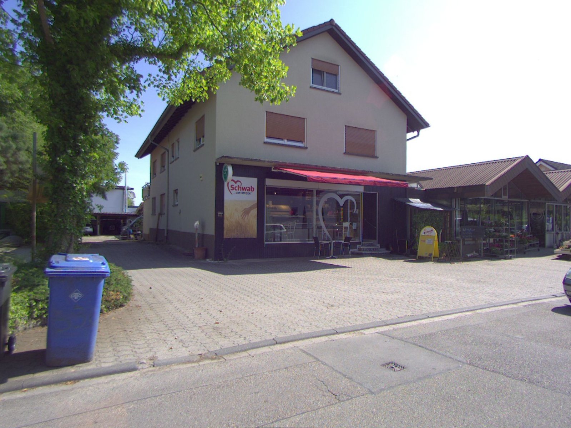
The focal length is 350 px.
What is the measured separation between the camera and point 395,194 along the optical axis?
17.4m

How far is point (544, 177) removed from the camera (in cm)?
1835

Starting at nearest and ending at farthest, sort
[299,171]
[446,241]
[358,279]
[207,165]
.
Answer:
[358,279], [299,171], [207,165], [446,241]

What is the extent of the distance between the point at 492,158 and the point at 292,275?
1447 cm

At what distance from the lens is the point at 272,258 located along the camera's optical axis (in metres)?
13.0

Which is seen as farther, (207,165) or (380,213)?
(380,213)

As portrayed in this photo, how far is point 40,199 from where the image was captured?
7049mm

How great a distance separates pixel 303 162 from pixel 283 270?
4989mm

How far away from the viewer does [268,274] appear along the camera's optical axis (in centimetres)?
998

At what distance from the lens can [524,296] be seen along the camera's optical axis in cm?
774

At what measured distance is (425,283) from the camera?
29.8 feet

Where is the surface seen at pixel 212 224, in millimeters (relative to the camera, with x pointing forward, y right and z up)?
(12990, -2712, -388)

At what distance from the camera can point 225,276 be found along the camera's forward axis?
30.8ft

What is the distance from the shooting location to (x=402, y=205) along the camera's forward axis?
58.5 ft

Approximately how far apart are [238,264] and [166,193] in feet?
35.7

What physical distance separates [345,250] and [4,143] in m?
15.7

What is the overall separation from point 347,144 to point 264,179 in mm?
4665

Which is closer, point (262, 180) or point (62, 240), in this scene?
point (62, 240)

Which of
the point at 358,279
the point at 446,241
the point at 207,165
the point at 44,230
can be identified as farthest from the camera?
the point at 446,241

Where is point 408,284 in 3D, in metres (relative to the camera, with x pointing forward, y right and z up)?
(8.91, 3.09, -1.70)

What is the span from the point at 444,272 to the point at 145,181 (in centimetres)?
2364

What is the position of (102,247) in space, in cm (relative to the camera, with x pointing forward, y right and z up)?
(1576, -832, -147)

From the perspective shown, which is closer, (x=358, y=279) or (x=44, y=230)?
(x=44, y=230)
